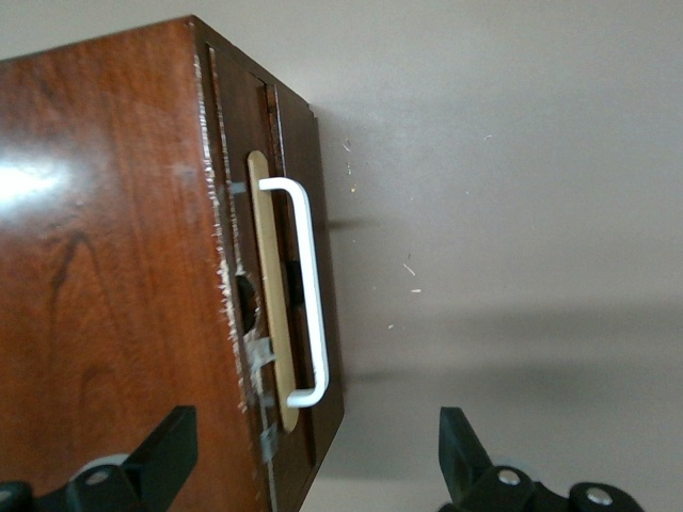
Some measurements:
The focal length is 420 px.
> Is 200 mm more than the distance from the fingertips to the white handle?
Yep
